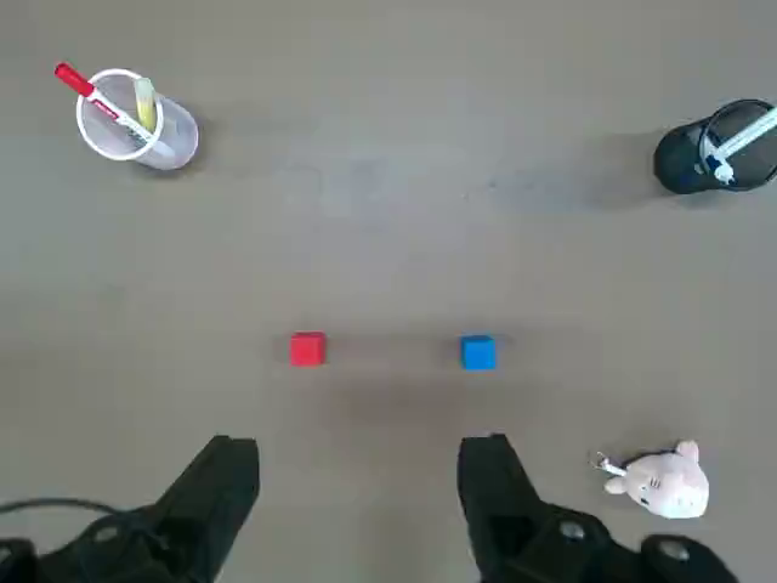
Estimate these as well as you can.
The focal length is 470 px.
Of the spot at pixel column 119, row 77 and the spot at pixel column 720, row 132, the spot at pixel column 119, row 77 is higher.
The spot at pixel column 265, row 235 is 0 mm above the table.
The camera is 592 mm above the table.
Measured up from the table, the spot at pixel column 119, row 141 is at 67 mm.
